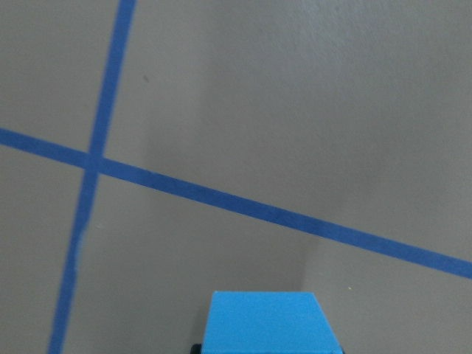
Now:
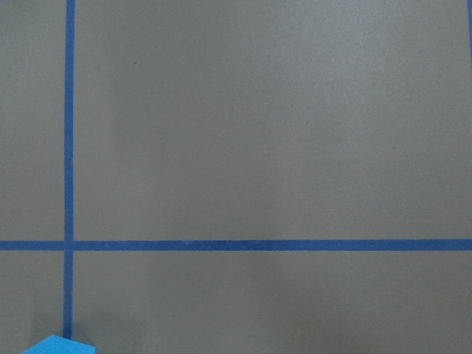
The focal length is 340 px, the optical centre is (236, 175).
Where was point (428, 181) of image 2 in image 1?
[39, 45]
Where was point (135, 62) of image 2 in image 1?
out of view
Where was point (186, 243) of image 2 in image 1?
out of view
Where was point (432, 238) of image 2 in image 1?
[22, 127]
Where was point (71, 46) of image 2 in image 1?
out of view
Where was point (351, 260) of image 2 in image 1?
out of view
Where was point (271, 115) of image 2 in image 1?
out of view
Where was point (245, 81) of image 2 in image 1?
out of view
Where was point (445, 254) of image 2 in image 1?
[32, 154]
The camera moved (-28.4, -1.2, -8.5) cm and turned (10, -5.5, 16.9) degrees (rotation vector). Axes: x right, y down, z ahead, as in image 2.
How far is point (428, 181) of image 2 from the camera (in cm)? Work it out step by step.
In image 1: (39, 45)
Lens distortion: small
Without the rotation = (39, 45) rotated by (-10, 5.5, -16.9) degrees = (68, 165)
Parallax in x = 68 − 428 = -360 px
Pixels from centre = 68 − 236 = -168 px
Depth = (focal length × move right − pixels from centre × move ahead) ÷ parallax = (340 × (-28.4) − (-168) × (-8.5)) ÷ (-360) = (-9656 − 1428) ÷ (-360) = -11084 ÷ (-360) = 30.8 cm
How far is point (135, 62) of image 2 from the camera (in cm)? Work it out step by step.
In image 1: out of view, so can't triangulate
Depth by eye ≈ 35.3 cm
